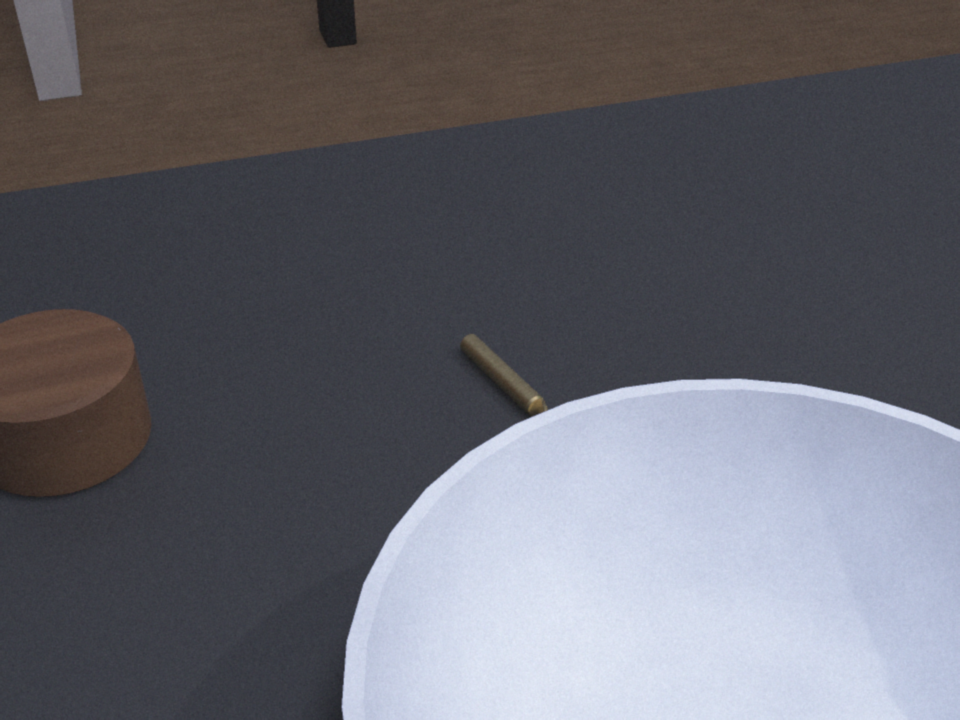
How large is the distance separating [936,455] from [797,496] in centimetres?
2.7

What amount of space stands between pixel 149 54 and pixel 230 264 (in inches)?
83.78

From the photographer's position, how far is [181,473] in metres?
0.263

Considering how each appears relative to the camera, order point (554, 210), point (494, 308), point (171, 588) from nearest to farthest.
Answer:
point (171, 588)
point (494, 308)
point (554, 210)

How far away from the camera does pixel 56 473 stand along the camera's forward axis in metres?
0.252

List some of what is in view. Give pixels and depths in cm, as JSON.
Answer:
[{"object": "cylinder", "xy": [68, 402], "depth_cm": 24.5}]

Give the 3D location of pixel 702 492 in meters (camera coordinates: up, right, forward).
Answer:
(-0.025, 0.043, 0.227)

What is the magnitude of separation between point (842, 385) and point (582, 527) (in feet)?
0.322

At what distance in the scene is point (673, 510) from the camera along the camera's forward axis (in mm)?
226

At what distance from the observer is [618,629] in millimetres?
220

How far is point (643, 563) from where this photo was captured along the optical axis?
0.224m

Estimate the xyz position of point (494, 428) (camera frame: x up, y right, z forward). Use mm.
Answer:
(-16, 3, 274)

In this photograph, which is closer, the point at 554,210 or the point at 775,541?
the point at 775,541

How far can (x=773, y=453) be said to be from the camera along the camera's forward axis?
0.737 feet

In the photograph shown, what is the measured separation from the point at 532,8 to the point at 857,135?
86.20 inches

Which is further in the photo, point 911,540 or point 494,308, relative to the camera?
point 494,308

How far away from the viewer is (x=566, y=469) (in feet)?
0.718

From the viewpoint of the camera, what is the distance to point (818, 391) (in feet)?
0.723
